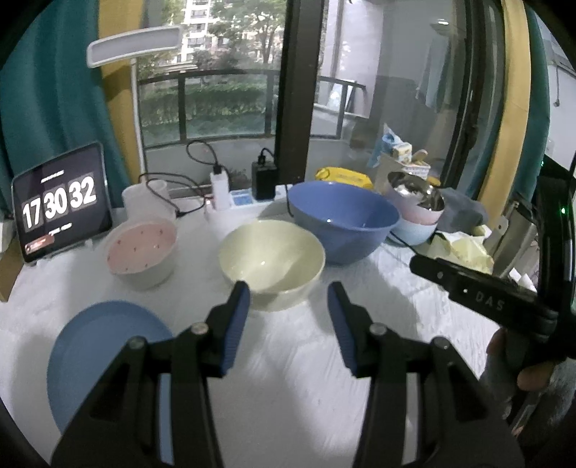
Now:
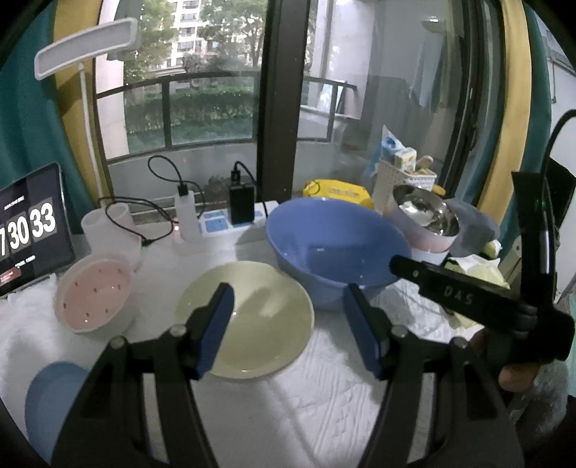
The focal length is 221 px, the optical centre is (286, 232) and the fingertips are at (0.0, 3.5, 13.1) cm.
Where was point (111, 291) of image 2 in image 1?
[151, 249]
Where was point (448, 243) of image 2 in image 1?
[434, 217]
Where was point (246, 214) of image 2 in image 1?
[268, 192]
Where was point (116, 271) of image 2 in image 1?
[158, 232]
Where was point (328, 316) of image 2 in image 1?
[336, 268]
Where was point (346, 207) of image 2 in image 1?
[351, 189]
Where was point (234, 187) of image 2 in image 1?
[261, 168]
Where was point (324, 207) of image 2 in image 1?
[333, 188]
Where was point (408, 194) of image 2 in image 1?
[401, 178]
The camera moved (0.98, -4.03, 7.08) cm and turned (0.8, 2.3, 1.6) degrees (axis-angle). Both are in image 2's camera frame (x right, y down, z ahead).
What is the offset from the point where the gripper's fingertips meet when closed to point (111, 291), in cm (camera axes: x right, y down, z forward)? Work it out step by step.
In image 1: (151, 249)
Lens distortion: too large to triangulate
Depth ~ 21.5 cm
Right of the camera ~ -23.0 cm
Down from the camera ~ 7.7 cm
From the fingertips = (right, down, depth) - fingertips = (-23.0, 7.7, 21.5) - (0.0, 3.5, 13.1) = (-23.0, 4.2, 8.4) cm
Between the fingers? no
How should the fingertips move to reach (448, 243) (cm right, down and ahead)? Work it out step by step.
In image 1: (434, 217)
Lens distortion: too large to triangulate
Depth ~ 22.9 cm
Right of the camera ~ 20.8 cm
Down from the camera ~ 1.5 cm
From the fingertips = (right, down, depth) - fingertips = (20.8, 1.5, 22.9) - (0.0, 3.5, 13.1) = (20.8, -2.0, 9.8) cm
Between the fingers? no
